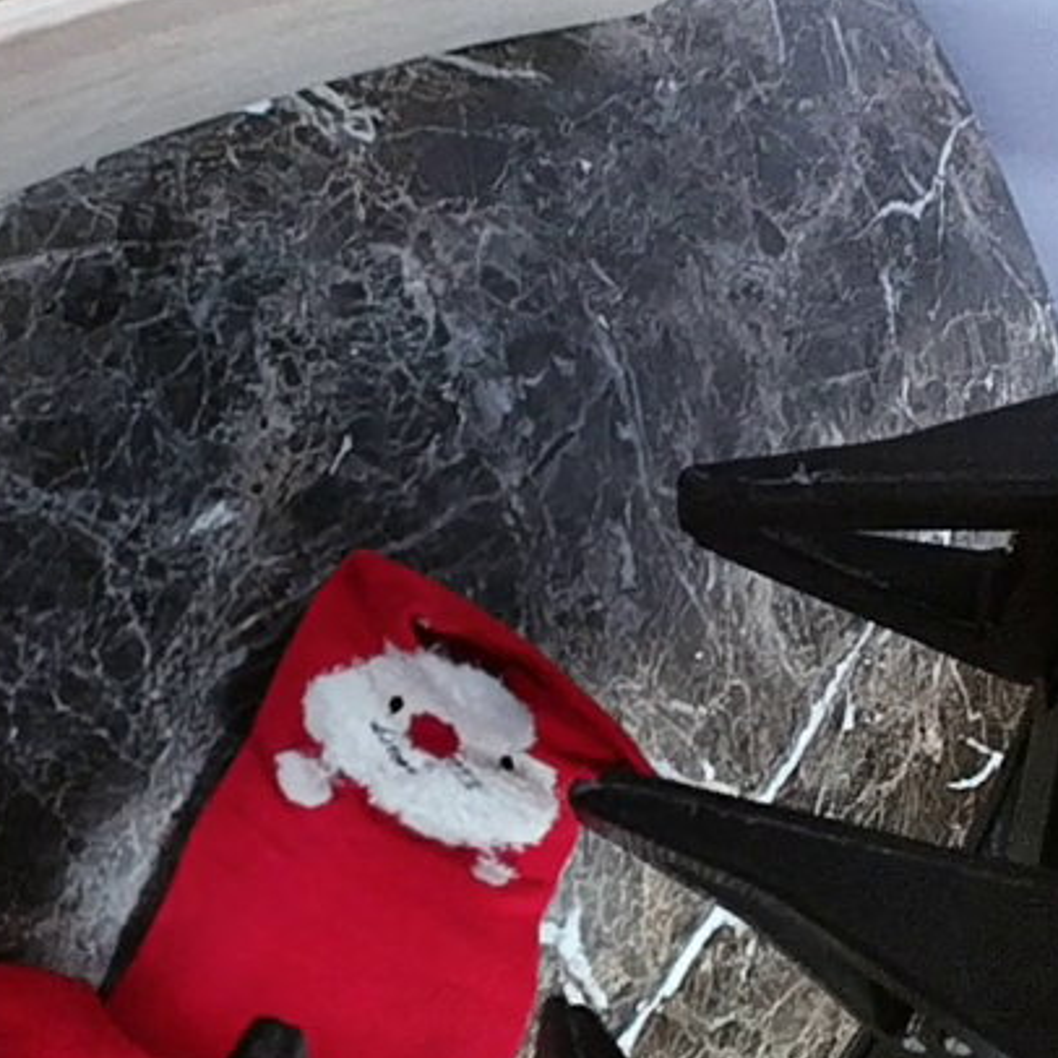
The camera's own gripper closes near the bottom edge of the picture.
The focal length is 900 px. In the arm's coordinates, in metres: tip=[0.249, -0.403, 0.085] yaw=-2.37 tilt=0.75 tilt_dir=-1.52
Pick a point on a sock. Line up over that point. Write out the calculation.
Sock: at (363, 882)
Going straight down, the gripper lands at: (224, 916)
Gap right in the image: about 0.026 m
Gap up in the image: about 0.004 m
Image right, in the arm's axes = (cos(yaw), sin(yaw)) = (cos(-2.37), sin(-2.37)) = (-0.717, -0.697)
Image up, in the arm's axes = (-sin(yaw), cos(yaw)) = (0.697, -0.717)
Move = gap right * image right + gap up * image up = 0.026 * (-0.717, -0.697) + 0.004 * (0.697, -0.717) = (-0.016, -0.021) m
Goal = tip + move = (0.249, -0.403) + (-0.016, -0.021) = (0.233, -0.424) m
Length of the move = sqrt((-0.016)^2 + (-0.021)^2) = 0.026 m
Already lined up (within 0.02 m)? 0.026 >= 0.02, so no
